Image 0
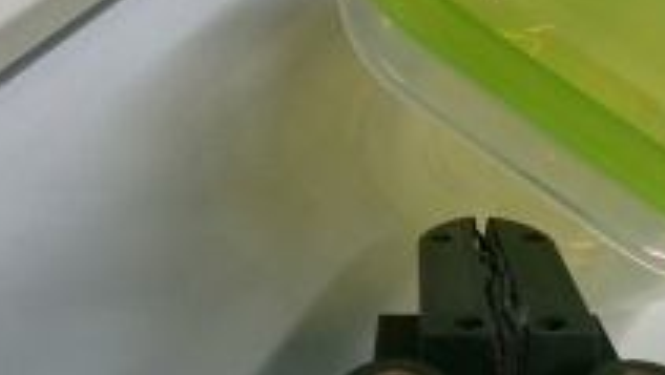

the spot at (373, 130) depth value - 0.14 metres
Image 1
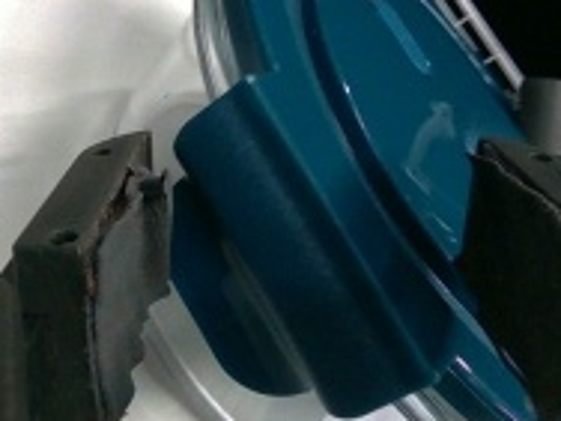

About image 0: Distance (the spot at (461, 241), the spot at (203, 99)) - 0.07 metres
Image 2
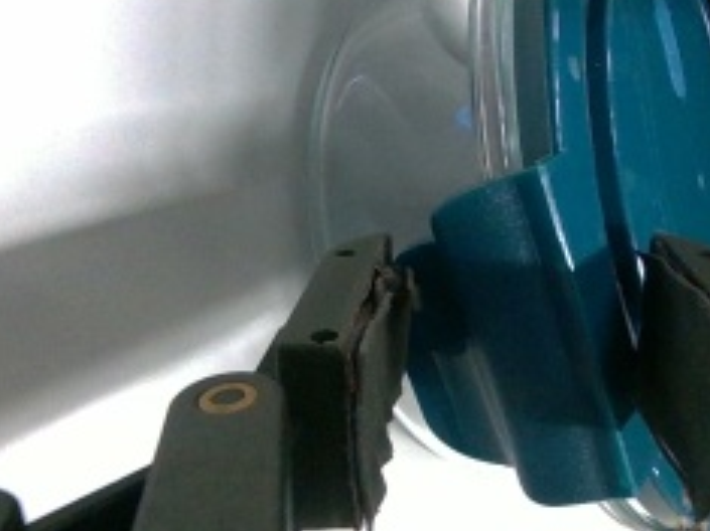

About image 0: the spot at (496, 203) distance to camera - 0.13 metres
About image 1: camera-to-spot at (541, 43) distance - 1.09 metres
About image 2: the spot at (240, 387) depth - 0.07 metres
